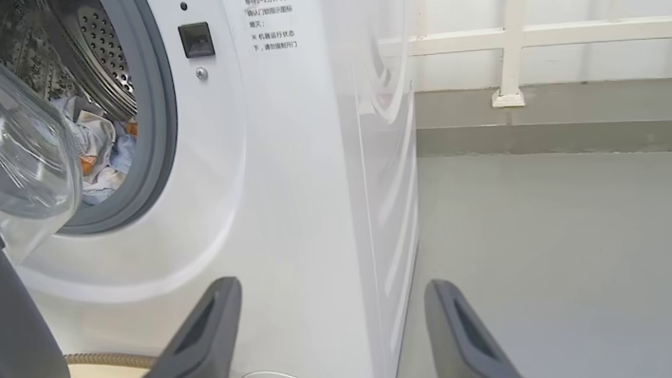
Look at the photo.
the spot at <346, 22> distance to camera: 31.3 cm.
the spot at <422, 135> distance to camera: 98.9 cm.
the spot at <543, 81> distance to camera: 112.1 cm.
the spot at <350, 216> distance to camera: 32.9 cm.
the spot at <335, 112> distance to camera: 29.5 cm.
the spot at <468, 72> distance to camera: 106.0 cm.
